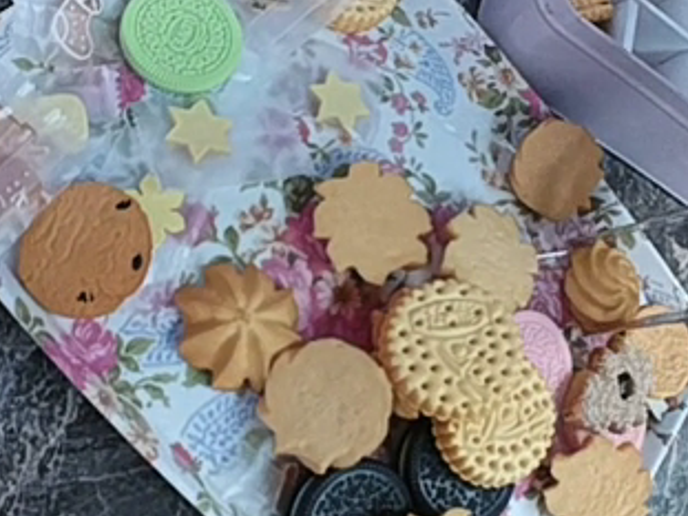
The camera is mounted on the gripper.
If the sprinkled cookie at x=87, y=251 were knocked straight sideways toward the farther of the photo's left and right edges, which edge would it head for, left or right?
Right.

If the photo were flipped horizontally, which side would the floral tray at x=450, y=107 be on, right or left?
Left.

